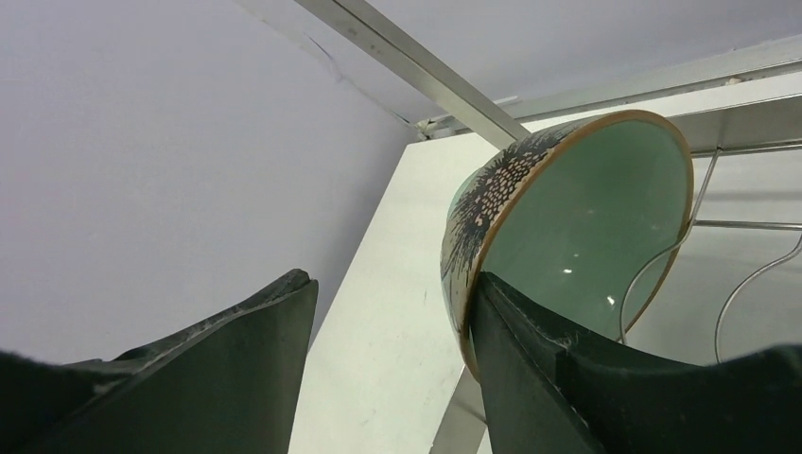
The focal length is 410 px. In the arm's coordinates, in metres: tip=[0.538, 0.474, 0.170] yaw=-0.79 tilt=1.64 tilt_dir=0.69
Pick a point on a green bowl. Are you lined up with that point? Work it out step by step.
Green bowl: pixel (569, 210)
Going straight down, the gripper lands at: (614, 394)
Offset right in the image ≈ 0.046 m (as if seen from straight overhead; perspective puts the point's pixel left of the landing spot)
Offset up in the image ≈ 0.043 m
Image right, in the arm's axes = (cos(yaw), sin(yaw)) = (cos(-0.79), sin(-0.79)) = (0.704, -0.710)
Image up, in the arm's axes = (-sin(yaw), cos(yaw)) = (0.710, 0.704)
Move = offset right × image right + offset up × image up = 0.046 × (0.704, -0.710) + 0.043 × (0.710, 0.704) = (0.063, -0.002) m
New position = tip + move = (0.538, 0.474) + (0.063, -0.002) = (0.601, 0.472) m
Length of the move = √(0.063² + (-0.002)²) = 0.063 m
Lined up (within 0.02 m)? 0.063 ≥ 0.02, so no
